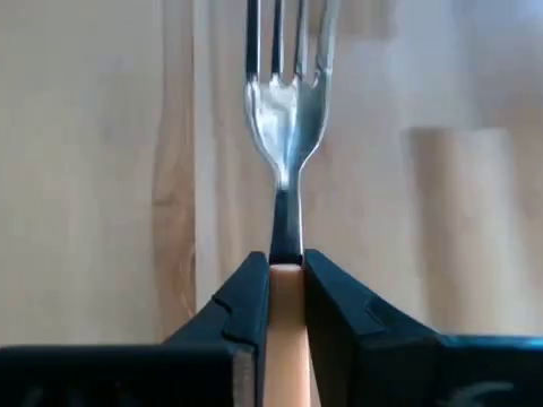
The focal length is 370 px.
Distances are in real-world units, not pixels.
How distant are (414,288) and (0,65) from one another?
0.185 m

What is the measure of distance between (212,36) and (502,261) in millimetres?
155

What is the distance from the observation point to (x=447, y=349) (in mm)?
37

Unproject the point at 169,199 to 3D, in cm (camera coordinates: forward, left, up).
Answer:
(13.8, 3.9, 0.2)

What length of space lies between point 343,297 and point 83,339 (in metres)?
0.098

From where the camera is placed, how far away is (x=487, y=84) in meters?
0.176

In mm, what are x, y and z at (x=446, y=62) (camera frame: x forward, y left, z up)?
(174, -80, 65)

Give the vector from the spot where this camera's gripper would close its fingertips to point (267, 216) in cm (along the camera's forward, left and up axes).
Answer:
(3.5, 0.5, 1.4)

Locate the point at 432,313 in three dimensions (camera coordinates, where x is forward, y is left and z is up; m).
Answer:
(0.150, -0.064, -0.044)

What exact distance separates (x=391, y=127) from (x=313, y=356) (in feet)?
0.373

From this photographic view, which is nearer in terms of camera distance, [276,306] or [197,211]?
[276,306]

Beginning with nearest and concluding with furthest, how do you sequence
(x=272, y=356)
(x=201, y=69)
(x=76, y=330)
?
1. (x=272, y=356)
2. (x=76, y=330)
3. (x=201, y=69)

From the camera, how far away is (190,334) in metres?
0.060

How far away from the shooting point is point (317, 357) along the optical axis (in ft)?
0.258

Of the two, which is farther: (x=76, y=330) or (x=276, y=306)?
(x=76, y=330)

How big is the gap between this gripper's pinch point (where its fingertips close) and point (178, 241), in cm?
4.7

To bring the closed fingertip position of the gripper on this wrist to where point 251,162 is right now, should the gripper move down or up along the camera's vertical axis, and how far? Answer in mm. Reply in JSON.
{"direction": "up", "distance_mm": 35}

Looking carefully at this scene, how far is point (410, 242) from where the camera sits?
15.4cm

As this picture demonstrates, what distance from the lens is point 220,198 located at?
0.466 feet

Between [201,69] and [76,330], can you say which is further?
[201,69]

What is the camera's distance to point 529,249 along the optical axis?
16.4 centimetres

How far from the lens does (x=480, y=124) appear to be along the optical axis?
171mm

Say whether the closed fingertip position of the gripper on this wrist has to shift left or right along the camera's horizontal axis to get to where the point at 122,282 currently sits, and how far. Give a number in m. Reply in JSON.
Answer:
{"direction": "left", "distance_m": 0.057}

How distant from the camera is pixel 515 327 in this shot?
6.14 inches

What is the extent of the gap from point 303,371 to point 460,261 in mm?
97

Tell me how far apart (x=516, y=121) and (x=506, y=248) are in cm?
6.0

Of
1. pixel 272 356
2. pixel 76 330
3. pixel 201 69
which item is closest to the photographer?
pixel 272 356
